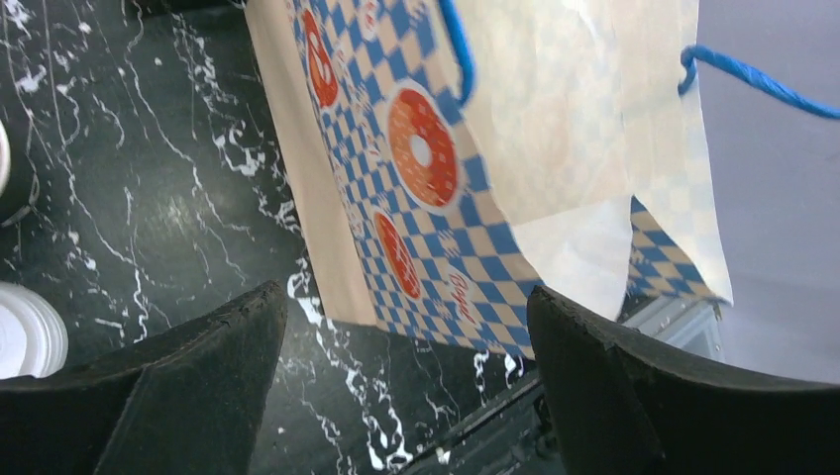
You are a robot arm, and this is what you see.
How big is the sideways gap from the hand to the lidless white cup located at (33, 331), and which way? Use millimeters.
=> 240 millimeters left
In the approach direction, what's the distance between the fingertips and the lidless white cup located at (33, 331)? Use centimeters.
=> 4.7 centimeters
